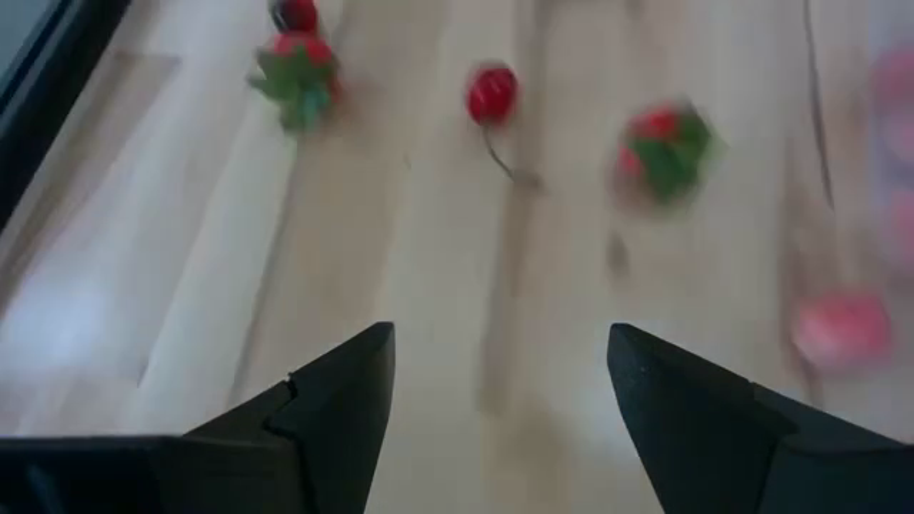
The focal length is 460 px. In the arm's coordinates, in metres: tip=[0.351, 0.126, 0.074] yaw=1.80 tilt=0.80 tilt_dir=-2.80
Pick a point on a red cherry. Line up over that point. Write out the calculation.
Red cherry: at (493, 83)
Where the gripper would land: (511, 392)
Error right in the picture ≈ 0.000 m
Error up in the picture ≈ 0.123 m
Picture right, in the arm's axes = (cos(yaw), sin(yaw)) = (cos(1.80), sin(1.80)) = (-0.227, 0.974)
Picture up, in the arm's axes = (-sin(yaw), cos(yaw)) = (-0.974, -0.227)
Move = error right × picture right + error up × picture up = 0.000 × (-0.227, 0.974) + 0.123 × (-0.974, -0.227) = (-0.120, -0.028) m
New position = tip + move = (0.351, 0.126) + (-0.120, -0.028) = (0.231, 0.098) m
Distance to move = √((-0.120)² + (-0.028)²) = 0.123 m
Lined up already (within 0.02 m)? 0.123 ≥ 0.02, so no
